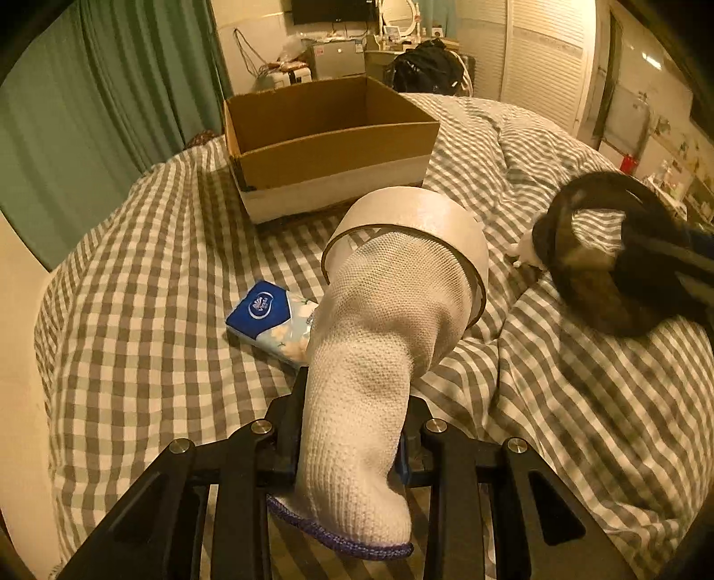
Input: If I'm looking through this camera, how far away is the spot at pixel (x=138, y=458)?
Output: roughly 11.2 cm
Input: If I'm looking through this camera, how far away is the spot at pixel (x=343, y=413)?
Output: roughly 7.2 cm
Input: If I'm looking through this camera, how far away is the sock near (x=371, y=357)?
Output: roughly 8.1 cm
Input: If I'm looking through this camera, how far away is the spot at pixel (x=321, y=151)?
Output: roughly 21.8 cm
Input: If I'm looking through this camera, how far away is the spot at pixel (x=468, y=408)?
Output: roughly 15.9 cm
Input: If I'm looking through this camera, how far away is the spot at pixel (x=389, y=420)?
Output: roughly 7.4 cm
